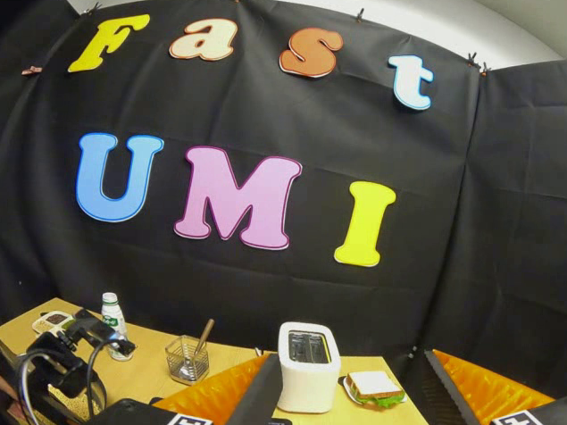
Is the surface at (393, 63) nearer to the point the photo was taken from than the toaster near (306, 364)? no
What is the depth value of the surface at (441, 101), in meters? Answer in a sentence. Along the camera's viewing axis, the surface at (441, 101) is 0.979 meters out.
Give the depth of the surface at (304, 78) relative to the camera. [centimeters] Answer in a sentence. In camera coordinates, the surface at (304, 78) has a depth of 94.3 centimeters.
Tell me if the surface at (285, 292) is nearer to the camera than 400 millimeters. no
